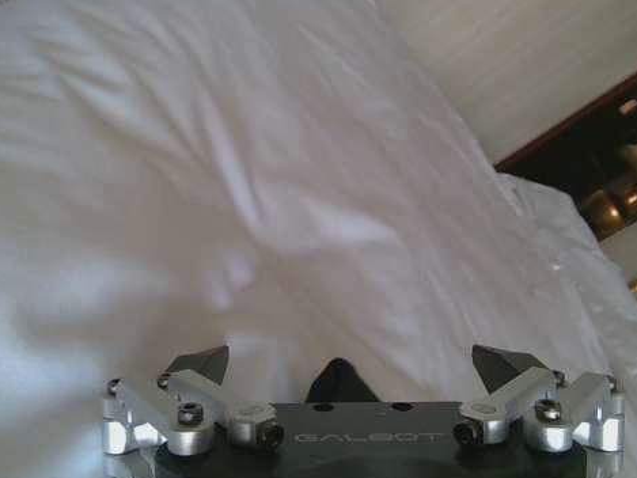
deeper object, point 588,136 vs point 159,361 ... point 588,136
greater camera distance (point 629,175, point 530,50) ... point 530,50
camera range to point 15,220 (cm) ... 18
